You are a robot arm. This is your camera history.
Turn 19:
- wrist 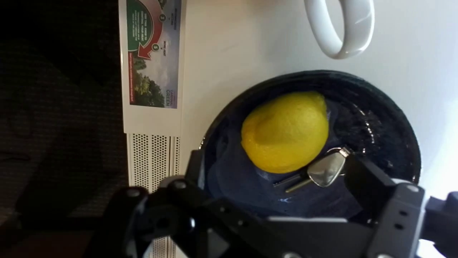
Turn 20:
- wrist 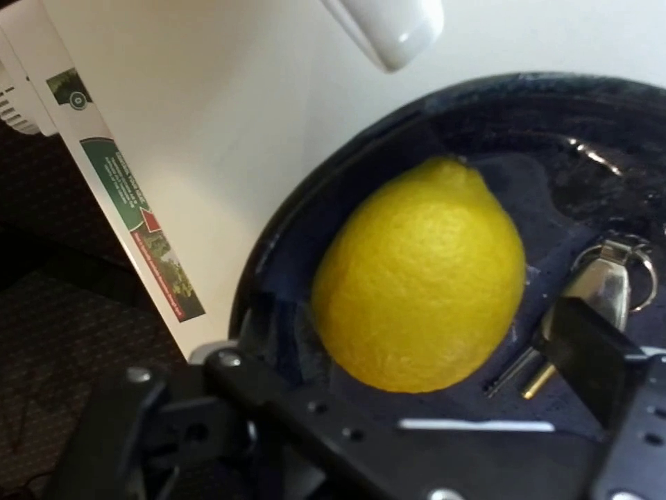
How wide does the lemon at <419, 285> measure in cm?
Looks like 6.6 centimeters.
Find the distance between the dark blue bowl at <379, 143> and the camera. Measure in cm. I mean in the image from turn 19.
Roughly 23.1 centimeters from the viewpoint.
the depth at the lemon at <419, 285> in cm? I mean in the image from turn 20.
The lemon at <419, 285> sits about 13.3 centimeters away.
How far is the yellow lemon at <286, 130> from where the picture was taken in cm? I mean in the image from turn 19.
It's 18.6 centimeters away.
